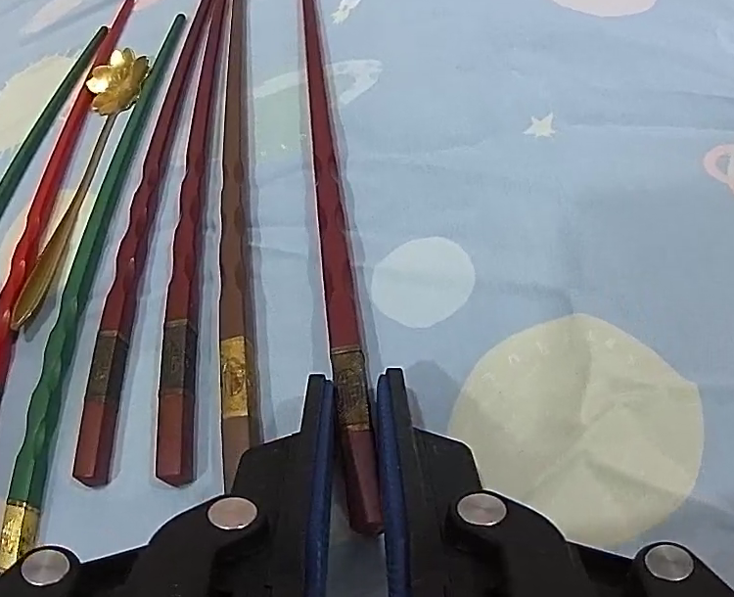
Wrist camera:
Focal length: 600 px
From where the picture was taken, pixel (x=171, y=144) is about 18.9 centimeters away.
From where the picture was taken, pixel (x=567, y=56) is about 17.3 centimeters away.
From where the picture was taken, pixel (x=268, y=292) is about 15.0 centimeters away.
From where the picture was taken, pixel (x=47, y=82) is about 23.4 centimeters away.
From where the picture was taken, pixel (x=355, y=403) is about 12.5 centimeters away.
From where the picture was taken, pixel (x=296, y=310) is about 14.6 centimeters away.
